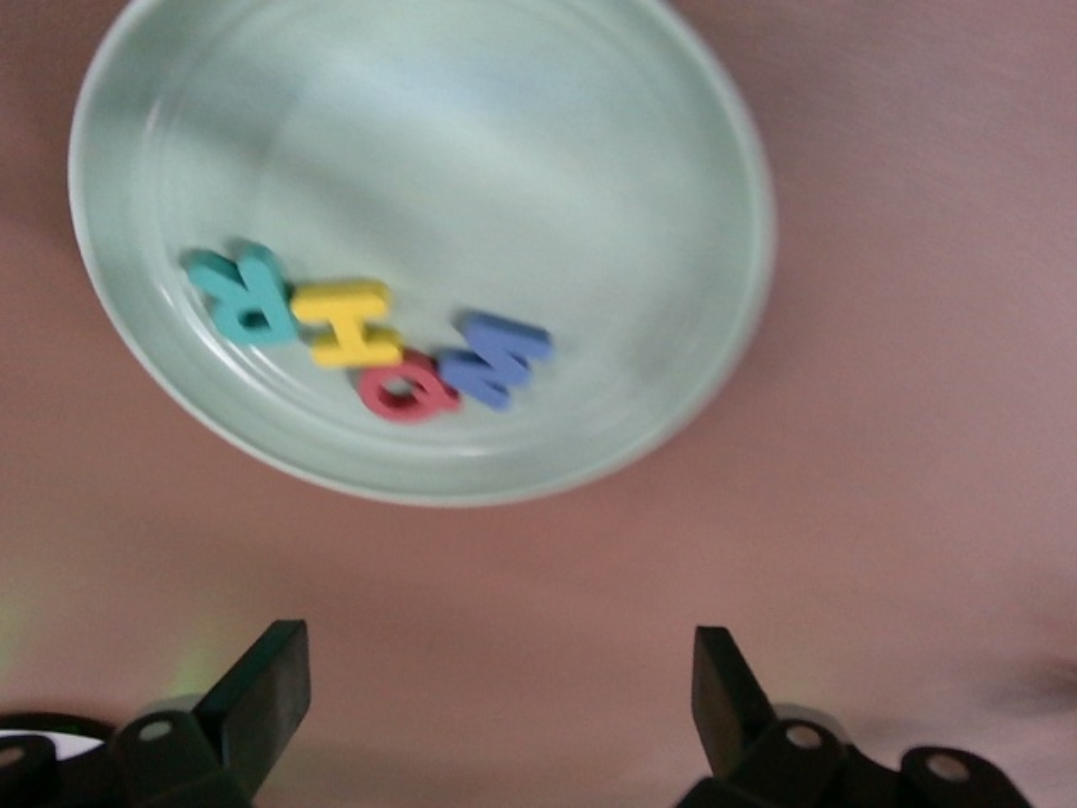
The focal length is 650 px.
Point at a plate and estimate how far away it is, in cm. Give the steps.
Pixel: (544, 164)
Edge pixels: (83, 252), (771, 252)
Size in the image = 771 - 83 = 688 px
True size: about 19.4 cm
Depth = focal length * true size / size in the image = 650 * 19.4 / 688 = 18.3 cm
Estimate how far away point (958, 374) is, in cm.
27.3
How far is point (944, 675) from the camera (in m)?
0.511
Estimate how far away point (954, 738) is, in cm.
62.3
